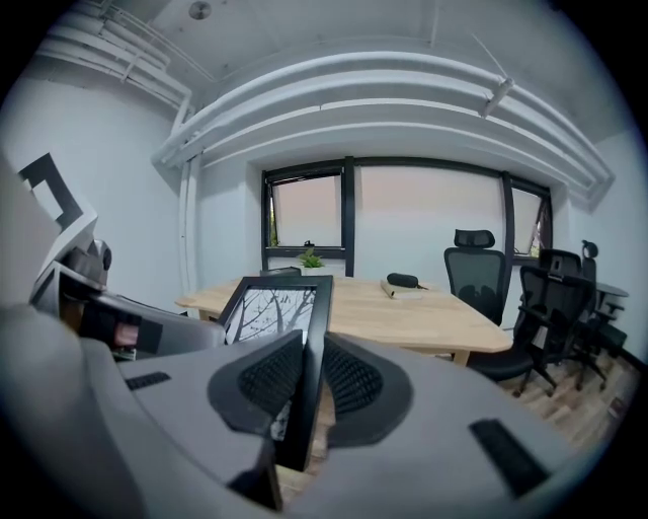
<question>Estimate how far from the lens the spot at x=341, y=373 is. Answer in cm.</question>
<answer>About 8.2 cm</answer>
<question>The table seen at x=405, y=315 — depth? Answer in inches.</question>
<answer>About 19.1 in</answer>
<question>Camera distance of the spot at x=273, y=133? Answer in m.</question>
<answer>About 1.068 m</answer>
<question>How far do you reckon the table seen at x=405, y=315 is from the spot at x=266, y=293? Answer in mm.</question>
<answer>About 521 mm</answer>
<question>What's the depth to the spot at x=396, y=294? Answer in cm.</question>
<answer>About 63.9 cm</answer>
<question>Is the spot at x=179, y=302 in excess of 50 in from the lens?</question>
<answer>No</answer>
